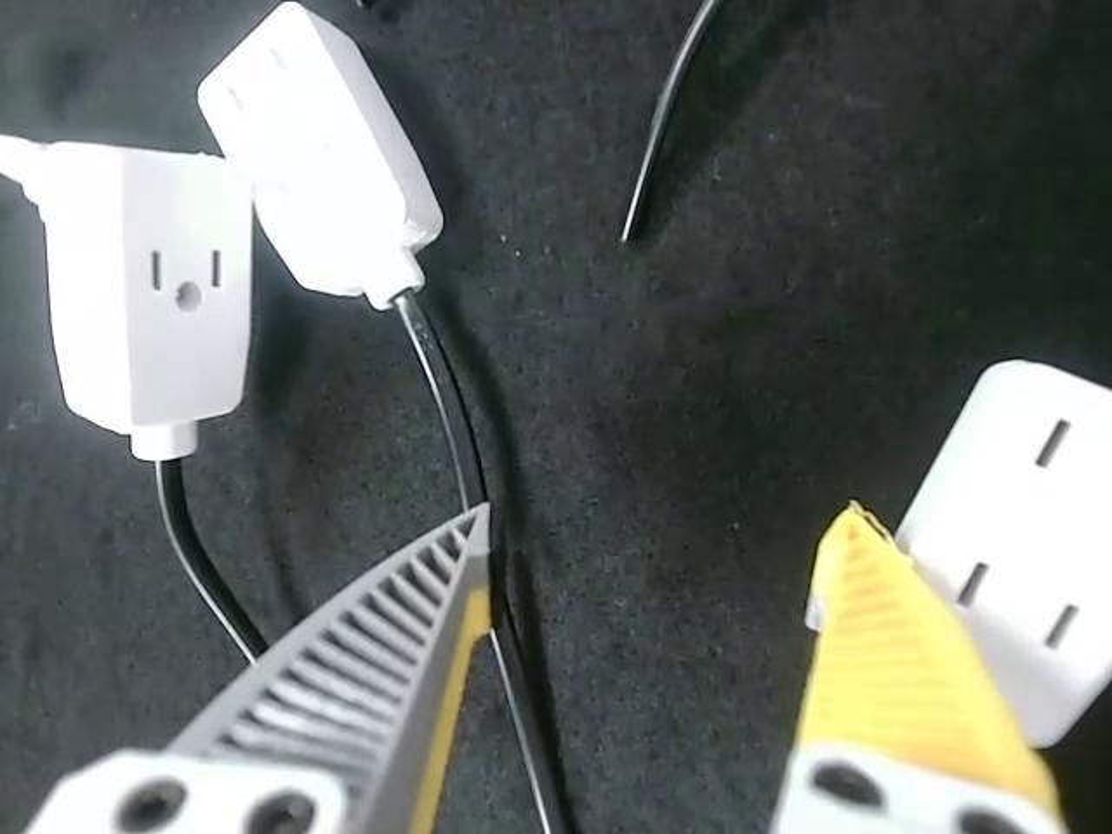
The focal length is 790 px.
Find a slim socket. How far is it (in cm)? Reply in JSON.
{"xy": [322, 146], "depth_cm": 15.5}
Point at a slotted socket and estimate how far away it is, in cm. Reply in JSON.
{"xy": [1025, 523], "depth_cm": 10.9}
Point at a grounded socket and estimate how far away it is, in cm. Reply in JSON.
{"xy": [148, 304], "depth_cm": 15.8}
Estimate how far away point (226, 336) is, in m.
0.170
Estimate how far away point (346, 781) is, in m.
0.078
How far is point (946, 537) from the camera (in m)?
0.113
